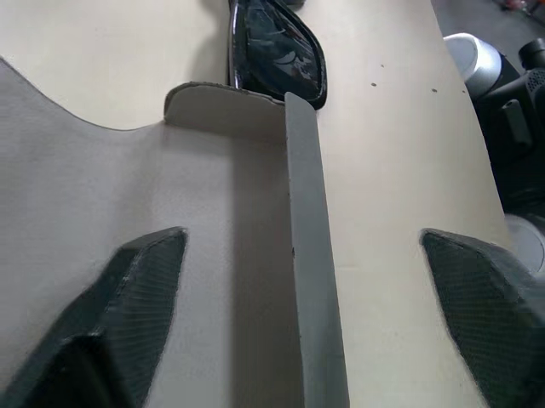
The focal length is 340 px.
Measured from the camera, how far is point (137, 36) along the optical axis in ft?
0.527

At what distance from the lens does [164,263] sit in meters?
0.086

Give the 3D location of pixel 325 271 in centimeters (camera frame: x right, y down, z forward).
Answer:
(1.6, 2.0, 10.3)

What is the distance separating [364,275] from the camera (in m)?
0.137

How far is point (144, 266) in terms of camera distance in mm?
73

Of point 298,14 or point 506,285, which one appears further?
point 298,14

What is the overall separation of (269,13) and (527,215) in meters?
0.288

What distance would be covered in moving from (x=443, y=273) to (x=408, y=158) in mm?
97

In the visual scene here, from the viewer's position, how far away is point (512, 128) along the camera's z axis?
299 mm

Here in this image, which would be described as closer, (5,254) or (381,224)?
(5,254)

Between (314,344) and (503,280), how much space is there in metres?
0.048

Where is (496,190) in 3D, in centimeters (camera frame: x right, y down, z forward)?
(12.3, -0.8, 18.2)

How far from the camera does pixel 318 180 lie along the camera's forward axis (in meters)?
0.110

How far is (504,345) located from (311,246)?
0.053 m

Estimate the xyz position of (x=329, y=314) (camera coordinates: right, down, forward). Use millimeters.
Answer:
(16, 32, 97)

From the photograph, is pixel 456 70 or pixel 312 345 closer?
pixel 312 345

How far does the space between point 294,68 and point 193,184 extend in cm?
8.4

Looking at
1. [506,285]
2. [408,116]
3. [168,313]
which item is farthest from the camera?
[408,116]

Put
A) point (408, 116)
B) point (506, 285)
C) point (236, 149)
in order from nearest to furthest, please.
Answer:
point (506, 285)
point (236, 149)
point (408, 116)

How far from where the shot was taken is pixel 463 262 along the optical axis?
0.079 meters

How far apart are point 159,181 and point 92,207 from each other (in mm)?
25

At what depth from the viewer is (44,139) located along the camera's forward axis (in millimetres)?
116

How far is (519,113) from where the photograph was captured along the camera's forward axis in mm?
299
